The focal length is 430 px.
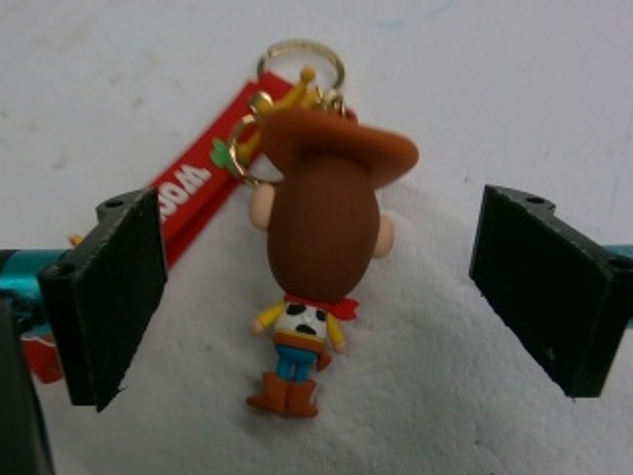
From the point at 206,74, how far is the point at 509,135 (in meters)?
0.102

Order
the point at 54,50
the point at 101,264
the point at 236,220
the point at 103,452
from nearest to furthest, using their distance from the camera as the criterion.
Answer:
the point at 101,264
the point at 103,452
the point at 236,220
the point at 54,50

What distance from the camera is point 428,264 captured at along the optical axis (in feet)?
0.386

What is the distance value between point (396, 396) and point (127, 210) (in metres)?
0.072

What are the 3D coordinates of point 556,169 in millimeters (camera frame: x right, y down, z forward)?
(72, -21, 135)

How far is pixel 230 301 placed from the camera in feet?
0.357

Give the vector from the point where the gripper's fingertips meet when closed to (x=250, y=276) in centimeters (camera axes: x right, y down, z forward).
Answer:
(-1.8, 0.4, 0.0)

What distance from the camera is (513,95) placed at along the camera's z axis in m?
0.149

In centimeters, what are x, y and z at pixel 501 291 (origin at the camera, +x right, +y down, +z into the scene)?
(3.8, 1.1, 9.2)

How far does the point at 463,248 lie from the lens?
0.121 metres

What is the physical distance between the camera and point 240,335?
0.345 feet

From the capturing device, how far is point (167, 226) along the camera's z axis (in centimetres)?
11.2

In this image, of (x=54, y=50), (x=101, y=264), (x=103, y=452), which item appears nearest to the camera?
(x=101, y=264)

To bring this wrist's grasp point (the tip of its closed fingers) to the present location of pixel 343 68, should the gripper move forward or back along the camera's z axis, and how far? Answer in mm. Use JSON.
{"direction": "forward", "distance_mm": 36}

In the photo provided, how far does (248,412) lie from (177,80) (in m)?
0.110

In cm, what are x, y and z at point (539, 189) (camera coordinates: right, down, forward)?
(6.5, -1.4, 13.1)

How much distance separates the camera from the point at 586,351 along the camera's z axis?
0.071m

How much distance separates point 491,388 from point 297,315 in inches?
1.94

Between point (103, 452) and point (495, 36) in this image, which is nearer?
point (103, 452)

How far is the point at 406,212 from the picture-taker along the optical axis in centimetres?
12.5

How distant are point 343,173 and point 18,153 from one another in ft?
0.333

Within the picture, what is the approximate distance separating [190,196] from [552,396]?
0.336ft

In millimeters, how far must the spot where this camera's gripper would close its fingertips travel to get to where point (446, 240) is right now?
37

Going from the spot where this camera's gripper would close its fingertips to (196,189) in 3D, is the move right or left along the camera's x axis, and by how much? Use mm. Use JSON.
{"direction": "left", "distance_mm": 34}

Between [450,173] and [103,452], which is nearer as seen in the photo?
[103,452]

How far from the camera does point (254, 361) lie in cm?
10.3

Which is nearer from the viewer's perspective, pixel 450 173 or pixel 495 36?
pixel 450 173
